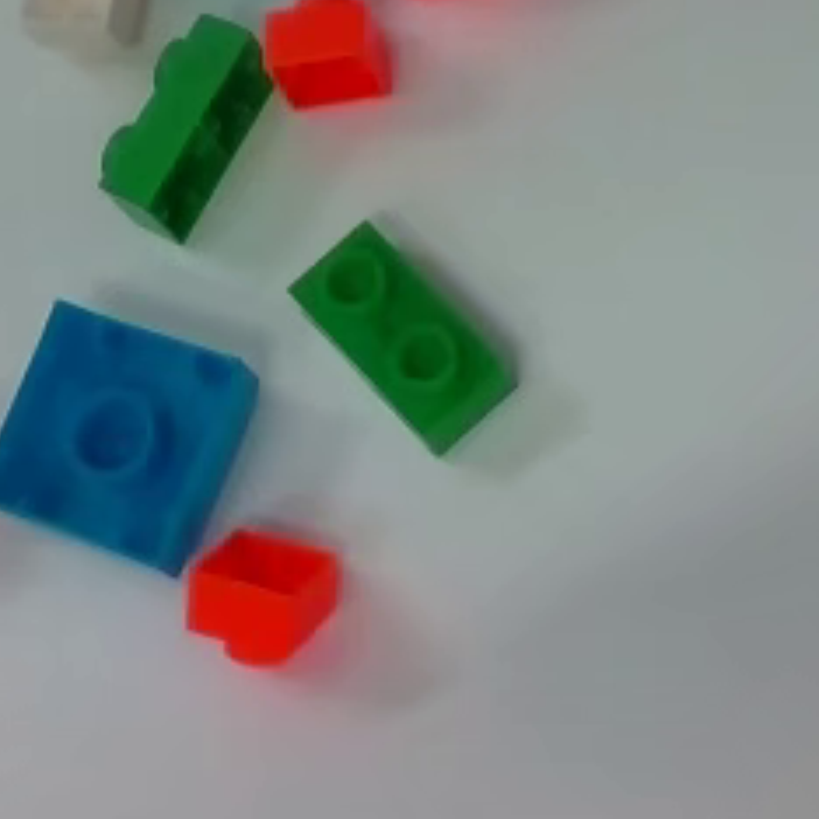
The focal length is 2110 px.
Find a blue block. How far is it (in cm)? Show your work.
Pixel: (124, 432)
Endpoints: (18, 394), (227, 475)
Size in pixels = sqrt((227 - 18)^2 + (475 - 394)^2) = 224 px
Physical size ≈ 3.3 cm
Depth = focal length * physical size / size in pixels = 2110 * 3.3 / 224 = 31.1 cm
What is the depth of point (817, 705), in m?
0.27
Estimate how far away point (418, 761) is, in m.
0.28
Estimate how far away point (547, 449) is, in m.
0.29
